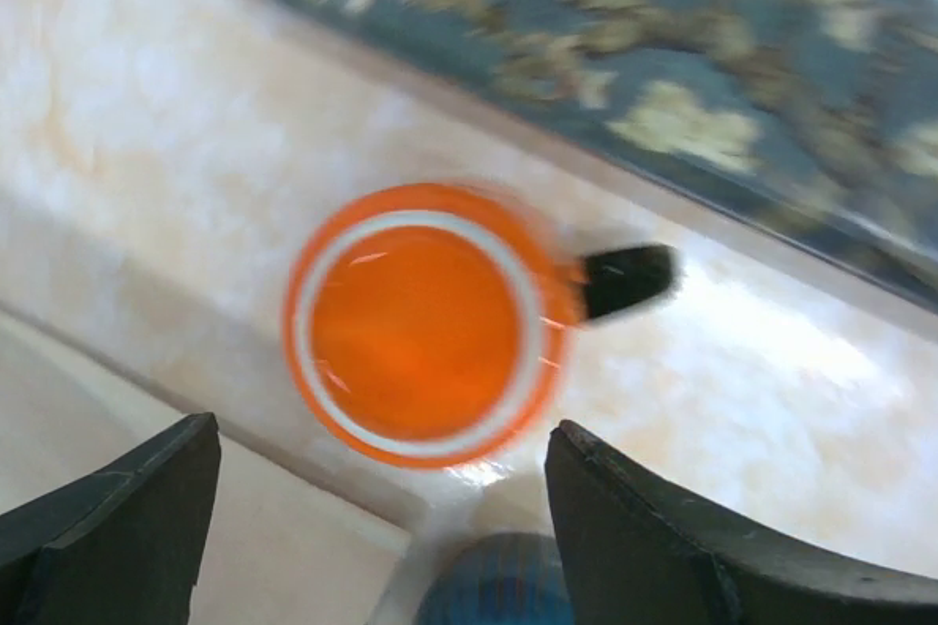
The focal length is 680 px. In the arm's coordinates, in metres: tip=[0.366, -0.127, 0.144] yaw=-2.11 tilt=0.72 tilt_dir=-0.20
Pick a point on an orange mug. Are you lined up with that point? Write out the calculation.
Orange mug: pixel (436, 299)
Spot straight below the gripper: (421, 388)
Gap right in the image ~ 0.004 m
Gap up in the image ~ 0.026 m
Image right, in the arm's axes = (cos(yaw), sin(yaw)) = (cos(-2.11), sin(-2.11)) = (-0.513, -0.858)
Image up, in the arm's axes = (-sin(yaw), cos(yaw)) = (0.858, -0.513)
Move = gap right * image right + gap up * image up = 0.004 * (-0.513, -0.858) + 0.026 * (0.858, -0.513) = (0.020, -0.017) m
Target = tip + move = (0.366, -0.127) + (0.020, -0.017) = (0.386, -0.144) m
Distance to move = sqrt(0.020**2 + (-0.017)**2) = 0.026 m
Lined up (within 0.02 m)? 0.026 >= 0.02, so no
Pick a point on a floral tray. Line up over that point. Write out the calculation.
Floral tray: pixel (814, 93)
Spot straight below the gripper: (421, 388)
Gap right in the image ~ 0.111 m
Gap up in the image ~ 0.087 m
Image right, in the arm's axes = (cos(yaw), sin(yaw)) = (cos(-2.11), sin(-2.11)) = (-0.513, -0.858)
Image up, in the arm's axes = (-sin(yaw), cos(yaw)) = (0.858, -0.513)
Move = gap right * image right + gap up * image up = 0.111 * (-0.513, -0.858) + 0.087 * (0.858, -0.513) = (0.018, -0.140) m
Target = tip + move = (0.366, -0.127) + (0.018, -0.140) = (0.384, -0.267) m
Distance to move = sqrt(0.018**2 + (-0.140)**2) = 0.141 m
Lined up before the move (within 0.02 m)? 0.141 >= 0.02, so no
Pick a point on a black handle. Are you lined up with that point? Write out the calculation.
Black handle: pixel (632, 272)
Spot straight below the gripper: (421, 388)
Gap right in the image ~ 0.058 m
Gap up in the image ~ 0.030 m
Image right, in the arm's axes = (cos(yaw), sin(yaw)) = (cos(-2.11), sin(-2.11)) = (-0.513, -0.858)
Image up, in the arm's axes = (-sin(yaw), cos(yaw)) = (0.858, -0.513)
Move = gap right * image right + gap up * image up = 0.058 * (-0.513, -0.858) + 0.030 * (0.858, -0.513) = (-0.004, -0.065) m
Target = tip + move = (0.366, -0.127) + (-0.004, -0.065) = (0.362, -0.192) m
Distance to move = sqrt((-0.004)**2 + (-0.065)**2) = 0.065 m
Lined up (within 0.02 m)? 0.065 >= 0.02, so no
